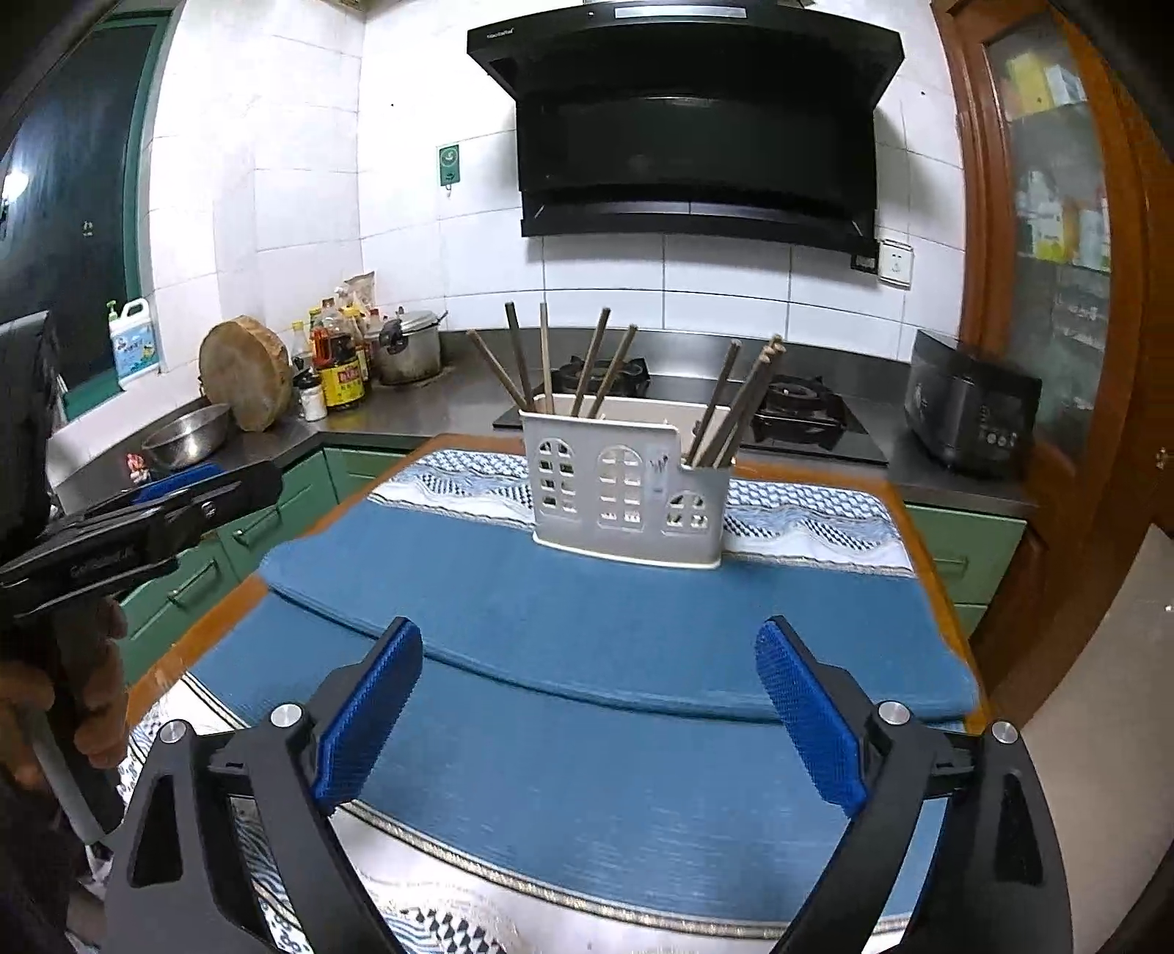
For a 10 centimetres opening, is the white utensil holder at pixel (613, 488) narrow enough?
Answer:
No.
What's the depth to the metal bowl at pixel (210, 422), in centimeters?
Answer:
79.0
